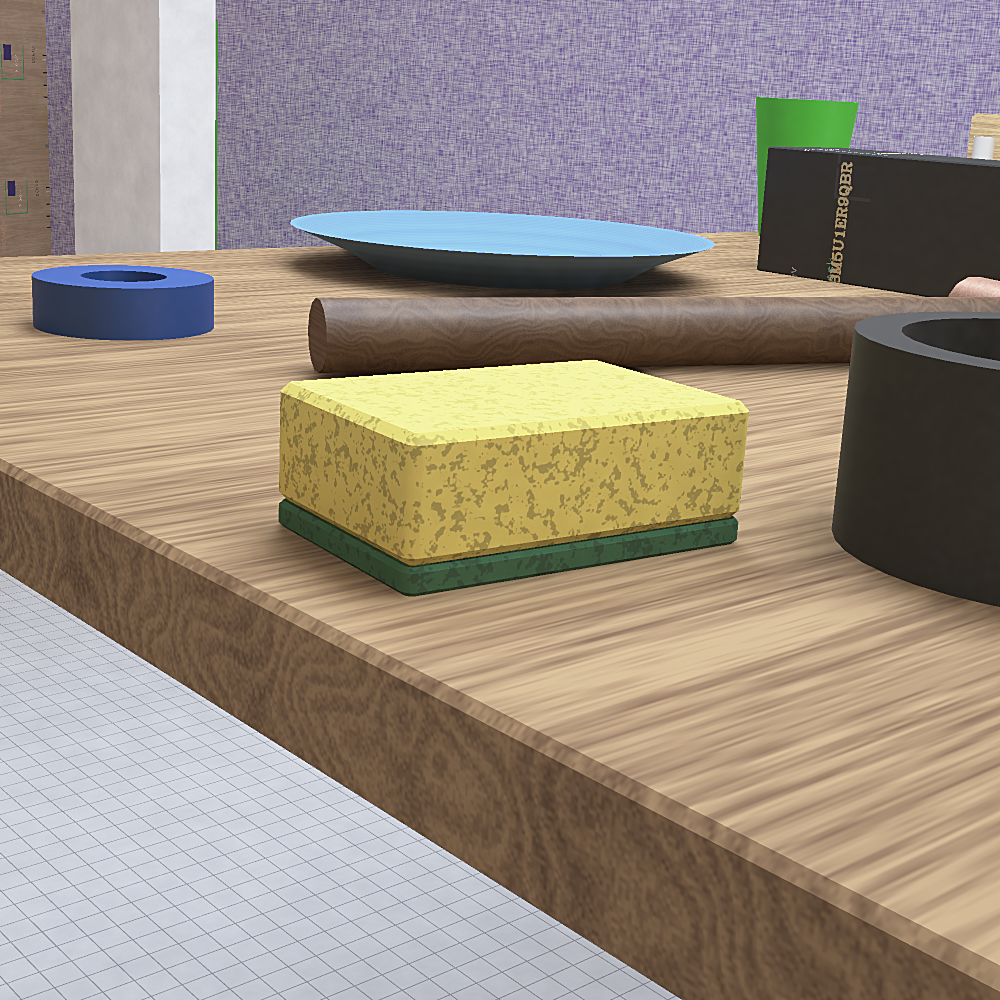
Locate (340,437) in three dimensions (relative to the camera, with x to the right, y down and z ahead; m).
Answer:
(-0.032, -0.013, 0.315)

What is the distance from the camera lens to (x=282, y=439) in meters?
0.337

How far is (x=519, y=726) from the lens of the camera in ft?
0.804

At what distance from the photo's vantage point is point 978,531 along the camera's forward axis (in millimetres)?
314

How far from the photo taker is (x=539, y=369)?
36.6 cm

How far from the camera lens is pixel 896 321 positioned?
14.36 inches

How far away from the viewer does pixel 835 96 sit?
10.813 ft

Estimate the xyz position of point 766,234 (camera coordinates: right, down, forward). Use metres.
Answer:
(0.152, -0.151, 0.881)

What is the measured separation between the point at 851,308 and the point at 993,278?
0.237m

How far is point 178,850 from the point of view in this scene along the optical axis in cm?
175.2

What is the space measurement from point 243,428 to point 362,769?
17.7 cm

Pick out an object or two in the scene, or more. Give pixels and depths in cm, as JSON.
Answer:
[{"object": "plate", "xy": [501, 240], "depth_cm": 89.3}, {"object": "sponge", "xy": [507, 471], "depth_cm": 30.6}]

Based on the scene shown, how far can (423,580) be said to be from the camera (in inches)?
11.85

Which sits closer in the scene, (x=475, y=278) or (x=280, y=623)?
(x=280, y=623)

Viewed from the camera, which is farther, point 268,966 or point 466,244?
point 268,966

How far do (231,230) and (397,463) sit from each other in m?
3.854

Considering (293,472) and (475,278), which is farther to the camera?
(475,278)

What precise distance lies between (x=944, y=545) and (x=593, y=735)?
0.113 meters
